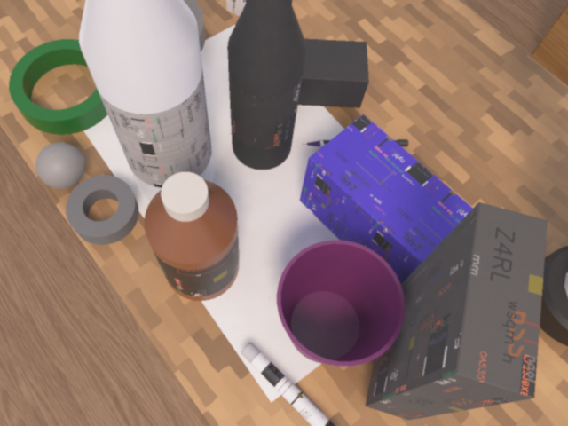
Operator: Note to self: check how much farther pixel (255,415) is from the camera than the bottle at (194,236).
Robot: 6.6 centimetres
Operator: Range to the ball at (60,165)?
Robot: 45.0 centimetres
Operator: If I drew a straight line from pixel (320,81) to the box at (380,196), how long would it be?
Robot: 15.4 centimetres
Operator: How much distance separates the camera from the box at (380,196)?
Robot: 41.0 centimetres
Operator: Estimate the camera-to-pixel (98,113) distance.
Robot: 50.5 centimetres
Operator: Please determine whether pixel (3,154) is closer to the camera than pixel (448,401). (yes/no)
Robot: no
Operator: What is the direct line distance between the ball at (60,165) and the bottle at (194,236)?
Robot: 18.2 centimetres
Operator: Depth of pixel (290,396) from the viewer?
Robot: 40.9 centimetres
